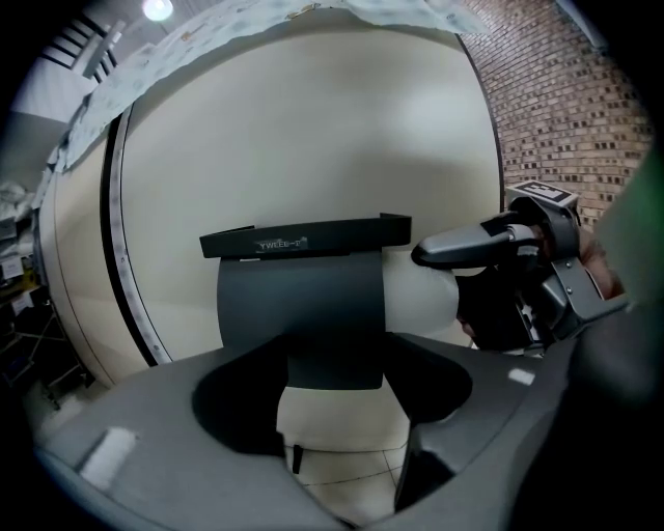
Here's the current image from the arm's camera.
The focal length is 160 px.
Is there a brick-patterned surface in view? Yes, there is a brick-patterned surface at the upper right.
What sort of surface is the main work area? It is a smooth, cream-coloured tabletop.
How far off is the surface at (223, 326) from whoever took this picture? around 0.113 meters
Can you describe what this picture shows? A fisheye view from a gripper shows its dark jaws near a dark flat object with a raised edge on a pale table, with another gripper-like device at the right.
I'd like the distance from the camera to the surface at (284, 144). around 0.176 meters
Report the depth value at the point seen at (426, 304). around 0.109 meters
